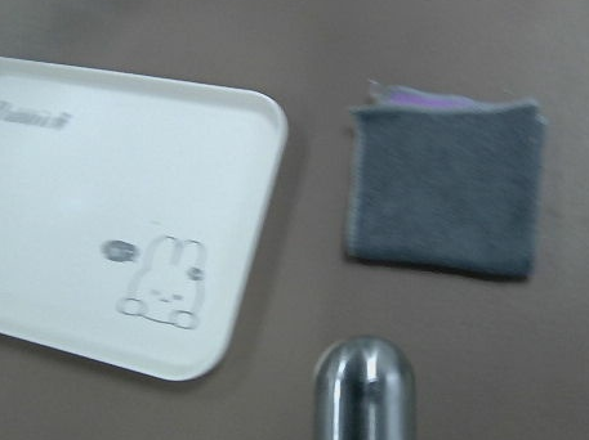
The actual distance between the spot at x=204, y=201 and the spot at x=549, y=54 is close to 10.8 in.
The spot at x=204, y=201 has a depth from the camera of 17.5 in.
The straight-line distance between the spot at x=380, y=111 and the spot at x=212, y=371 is 8.5 in.
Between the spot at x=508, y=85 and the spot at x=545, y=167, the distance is 2.7 in.
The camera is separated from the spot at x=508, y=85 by 16.9 in.
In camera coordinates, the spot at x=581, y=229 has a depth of 15.0 in.
